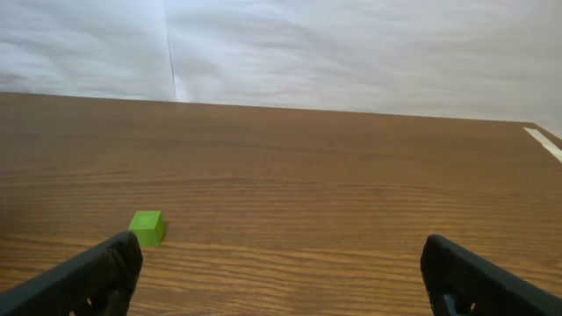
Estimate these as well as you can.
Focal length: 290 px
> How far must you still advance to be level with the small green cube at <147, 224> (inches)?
About 6.0 inches, forward only.
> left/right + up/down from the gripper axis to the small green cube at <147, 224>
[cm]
The gripper should go 13.9 centimetres left and 12.2 centimetres down.
